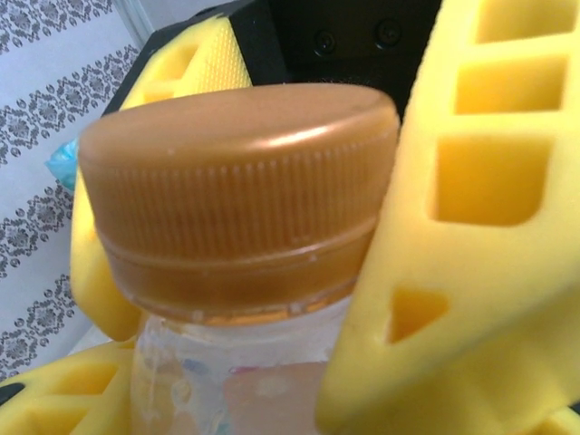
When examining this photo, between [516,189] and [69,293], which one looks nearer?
[516,189]

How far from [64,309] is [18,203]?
0.20 metres

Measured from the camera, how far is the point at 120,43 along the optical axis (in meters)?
0.74

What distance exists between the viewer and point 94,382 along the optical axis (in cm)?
6.6

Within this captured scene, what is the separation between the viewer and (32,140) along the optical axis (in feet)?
1.95

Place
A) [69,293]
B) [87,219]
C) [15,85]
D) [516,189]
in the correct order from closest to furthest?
[516,189]
[87,219]
[15,85]
[69,293]

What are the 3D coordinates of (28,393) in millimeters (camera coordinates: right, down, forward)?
(-44, 30, 60)

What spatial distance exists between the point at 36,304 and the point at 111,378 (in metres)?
0.66

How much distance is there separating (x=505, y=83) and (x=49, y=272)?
727 millimetres

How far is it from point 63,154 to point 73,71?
0.25 m

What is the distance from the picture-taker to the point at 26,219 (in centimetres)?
58.5

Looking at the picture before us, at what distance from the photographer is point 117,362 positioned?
0.07 meters

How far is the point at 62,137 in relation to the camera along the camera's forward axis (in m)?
0.64

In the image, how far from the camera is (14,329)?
0.57 metres

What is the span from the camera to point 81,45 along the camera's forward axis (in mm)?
668

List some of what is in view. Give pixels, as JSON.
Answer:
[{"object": "cap", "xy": [236, 181]}]

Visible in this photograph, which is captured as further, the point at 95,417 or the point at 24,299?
the point at 24,299

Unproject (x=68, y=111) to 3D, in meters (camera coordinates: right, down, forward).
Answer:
(-0.396, -0.201, 0.648)
